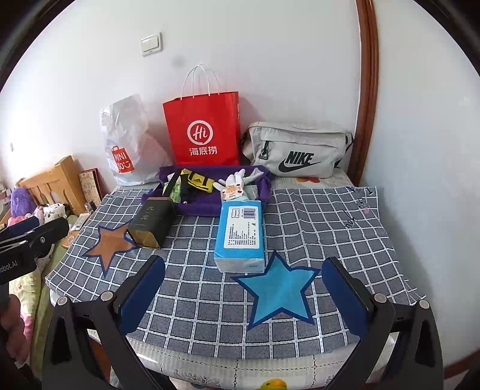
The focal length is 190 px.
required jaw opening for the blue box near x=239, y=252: 0.088 m
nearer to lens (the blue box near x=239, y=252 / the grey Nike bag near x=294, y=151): The blue box
